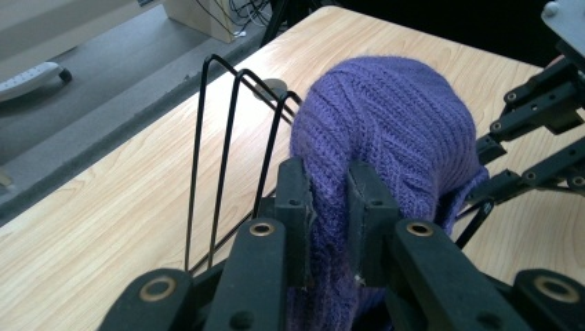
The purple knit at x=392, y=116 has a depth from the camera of 10.8 cm.
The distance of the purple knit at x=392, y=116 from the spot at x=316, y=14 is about 50.2 cm.
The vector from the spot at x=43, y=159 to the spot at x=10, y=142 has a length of 22.6 cm.
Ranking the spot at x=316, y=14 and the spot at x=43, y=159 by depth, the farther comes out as the spot at x=43, y=159.
